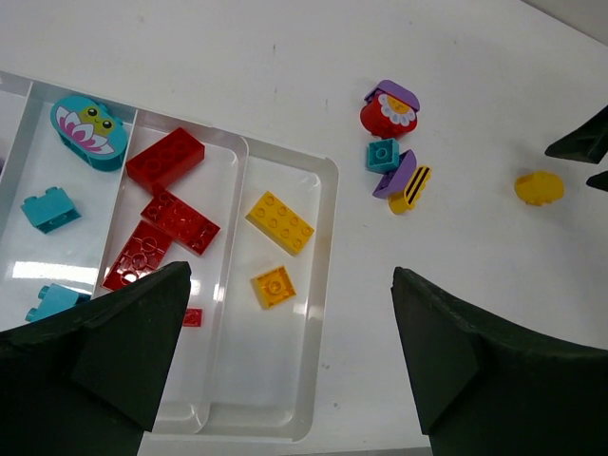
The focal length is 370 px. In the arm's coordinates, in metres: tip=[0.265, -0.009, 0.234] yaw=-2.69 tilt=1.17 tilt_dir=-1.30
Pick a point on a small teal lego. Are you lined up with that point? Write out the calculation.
Small teal lego: pixel (49, 211)
Going straight down, the gripper lands at: (206, 302)
Error right in the picture ≈ -0.128 m
Error up in the picture ≈ 0.063 m
Picture right, in the arm's axes = (cos(yaw), sin(yaw)) = (cos(-2.69), sin(-2.69)) = (-0.900, -0.436)
Picture up, in the arm's axes = (-sin(yaw), cos(yaw)) = (0.436, -0.900)
Move = error right × picture right + error up × picture up = -0.128 × (-0.900, -0.436) + 0.063 × (0.436, -0.900) = (0.143, -0.001) m
New position = tip + move = (0.265, -0.009) + (0.143, -0.001) = (0.408, -0.010) m
Length of the move = √(0.143² + (-0.001)²) = 0.143 m
Lined up (within 0.02 m)? 0.143 ≥ 0.02, so no
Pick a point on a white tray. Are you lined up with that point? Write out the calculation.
White tray: pixel (241, 380)
Going straight down, the gripper lands at: (206, 302)
Error right in the picture ≈ 0.038 m
Error up in the picture ≈ -0.072 m
Picture right, in the arm's axes = (cos(yaw), sin(yaw)) = (cos(-2.69), sin(-2.69)) = (-0.900, -0.436)
Picture up, in the arm's axes = (-sin(yaw), cos(yaw)) = (0.436, -0.900)
Move = error right × picture right + error up × picture up = 0.038 × (-0.900, -0.436) + (-0.072) × (0.436, -0.900) = (-0.066, 0.048) m
New position = tip + move = (0.265, -0.009) + (-0.066, 0.048) = (0.199, 0.039) m
Length of the move = √((-0.066)² + 0.048²) = 0.082 m
Lined up (within 0.02 m)? 0.082 ≥ 0.02, so no
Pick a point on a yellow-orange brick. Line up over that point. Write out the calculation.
Yellow-orange brick: pixel (271, 216)
Going straight down, the gripper lands at: (206, 302)
Error right in the picture ≈ 0.054 m
Error up in the picture ≈ 0.084 m
Picture right, in the arm's axes = (cos(yaw), sin(yaw)) = (cos(-2.69), sin(-2.69)) = (-0.900, -0.436)
Picture up, in the arm's axes = (-sin(yaw), cos(yaw)) = (0.436, -0.900)
Move = error right × picture right + error up × picture up = 0.054 × (-0.900, -0.436) + 0.084 × (0.436, -0.900) = (-0.012, -0.099) m
New position = tip + move = (0.265, -0.009) + (-0.012, -0.099) = (0.253, -0.108) m
Length of the move = √((-0.012)² + (-0.099)²) = 0.100 m
Lined up already (within 0.02 m)? 0.100 ≥ 0.02, so no
